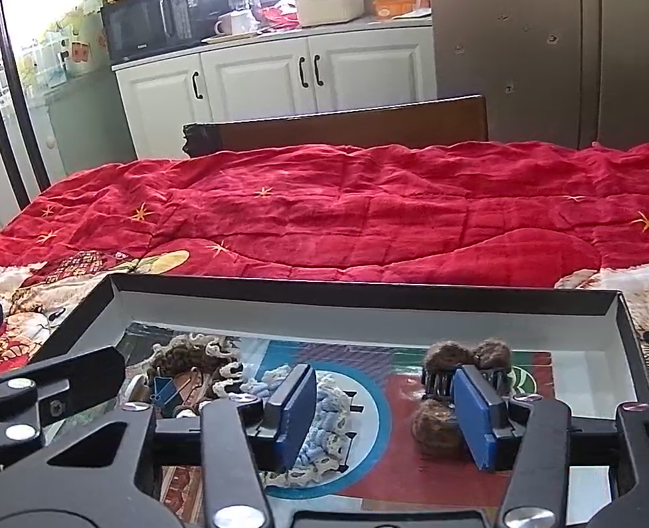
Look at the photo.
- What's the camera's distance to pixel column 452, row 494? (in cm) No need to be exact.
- 19 centimetres
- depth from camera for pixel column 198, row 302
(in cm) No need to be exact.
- 30 centimetres
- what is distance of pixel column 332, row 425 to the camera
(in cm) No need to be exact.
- 21 centimetres
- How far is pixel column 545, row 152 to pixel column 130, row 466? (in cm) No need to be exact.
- 48 centimetres
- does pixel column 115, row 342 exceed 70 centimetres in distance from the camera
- no
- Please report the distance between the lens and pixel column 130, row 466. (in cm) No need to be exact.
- 7 centimetres
